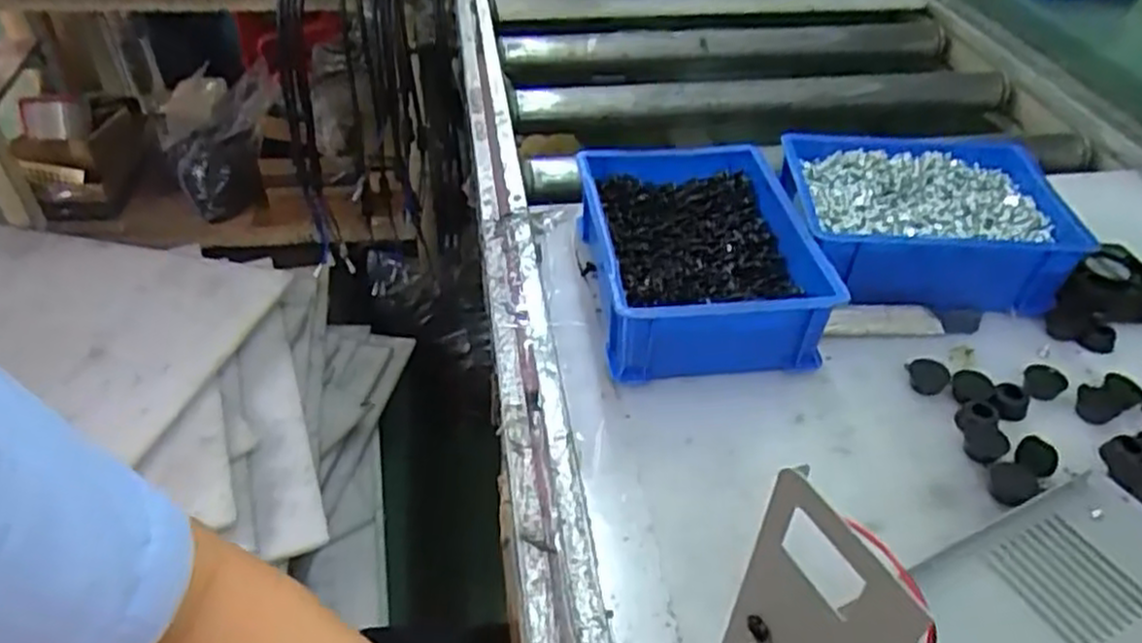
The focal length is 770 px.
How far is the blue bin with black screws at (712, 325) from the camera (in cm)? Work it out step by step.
Edges: (597, 293), (849, 294)
True size ≈ 18.1 cm
Apparent size = sqrt((849 - 597)^2 + (294 - 293)^2) = 252 px
Distance = focal length * true size / apparent size = 770 * 18.1 / 252 = 55.3 cm
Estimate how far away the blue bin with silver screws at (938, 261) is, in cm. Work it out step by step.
Edges: (802, 213), (1095, 237)
True size ≈ 22.7 cm
Apparent size = sqrt((1095 - 802)^2 + (237 - 213)^2) = 294 px
Distance = focal length * true size / apparent size = 770 * 22.7 / 294 = 59.5 cm
